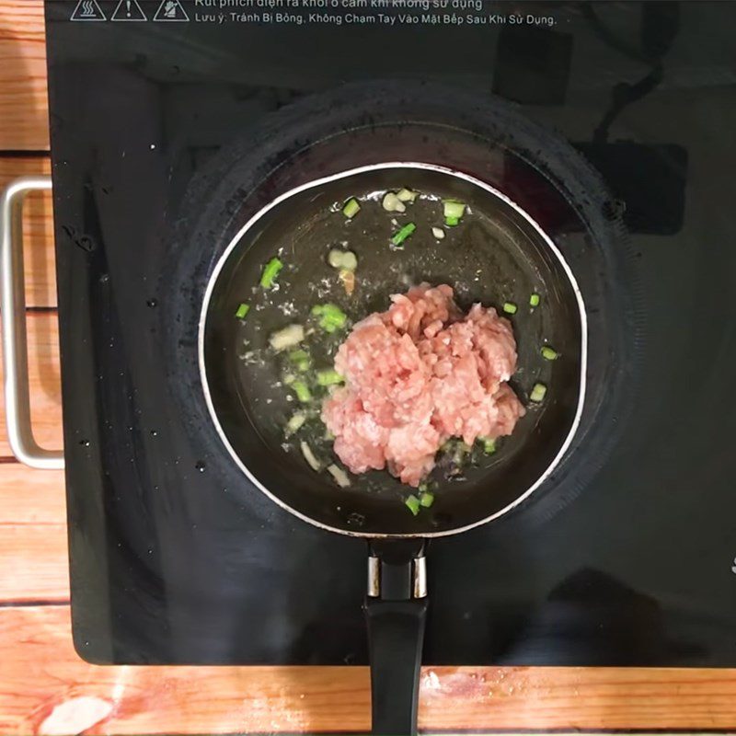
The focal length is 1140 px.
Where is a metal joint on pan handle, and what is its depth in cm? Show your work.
Location: (414, 577)
Opposite edges: (368, 577), (426, 577)
Apparent span = 426 - 368 = 58 px
Physical span ≈ 2.6 cm
Distance = focal length · physical span / apparent span = 1140 · 2.6 / 58 = 51.1 cm
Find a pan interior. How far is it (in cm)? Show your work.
Location: (383, 272)
Opposite edges: (201, 358), (581, 319)
Apparent span = √((581 - 201)² + (358 - 319)²) = 382 px
Physical span ≈ 18.7 cm
Distance = focal length · physical span / apparent span = 1140 · 18.7 / 382 = 55.8 cm
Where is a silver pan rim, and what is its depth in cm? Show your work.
Location: (338, 178)
Opposite edges: (205, 293), (583, 390)
Apparent span = √((583 - 205)² + (390 - 293)²) = 390 px
Physical span ≈ 17.9 cm
Distance = focal length · physical span / apparent span = 1140 · 17.9 / 390 = 52.3 cm
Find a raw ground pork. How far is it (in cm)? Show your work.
Location: (421, 383)
Opposite edges: (335, 449), (506, 320)
Apparent span = √((506 - 335)² + (449 - 320)²) = 214 px
Physical span ≈ 10.1 cm
Distance = focal length · physical span / apparent span = 1140 · 10.1 / 214 = 53.8 cm
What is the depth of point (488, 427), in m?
0.539
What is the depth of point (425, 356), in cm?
53.3
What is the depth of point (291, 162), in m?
0.549
